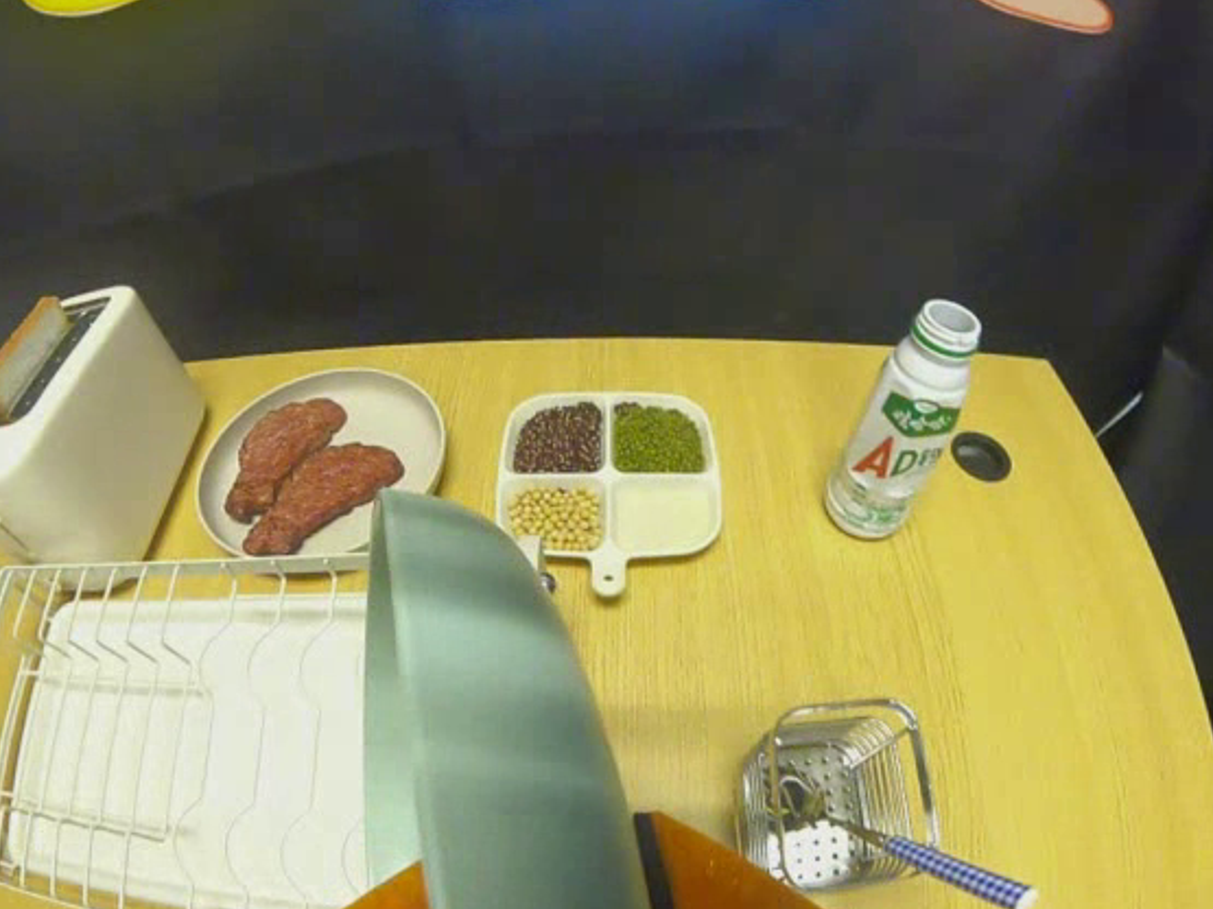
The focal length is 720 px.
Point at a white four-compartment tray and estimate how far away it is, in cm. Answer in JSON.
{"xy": [610, 475], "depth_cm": 50.0}
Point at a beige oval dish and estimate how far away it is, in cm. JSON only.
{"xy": [407, 435], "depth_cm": 53.2}
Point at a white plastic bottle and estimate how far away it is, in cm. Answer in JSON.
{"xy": [899, 425], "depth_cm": 38.8}
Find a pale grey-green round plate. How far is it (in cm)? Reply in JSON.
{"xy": [501, 824], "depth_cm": 8.0}
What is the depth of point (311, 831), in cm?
35.1
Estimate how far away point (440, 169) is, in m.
0.54
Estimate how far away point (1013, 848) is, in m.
0.34
